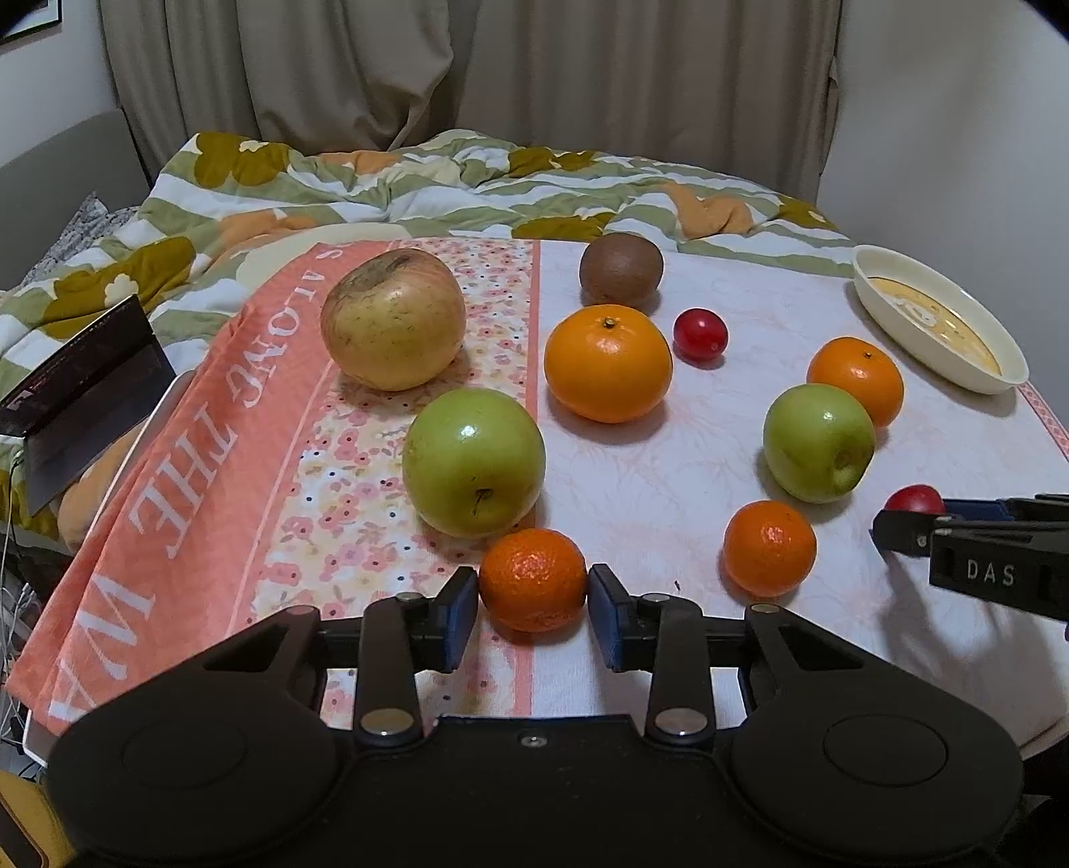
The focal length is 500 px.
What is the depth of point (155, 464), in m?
0.165
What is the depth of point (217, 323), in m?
0.605
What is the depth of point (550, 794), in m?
0.050
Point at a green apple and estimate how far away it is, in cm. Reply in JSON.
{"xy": [473, 465], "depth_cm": 16.4}
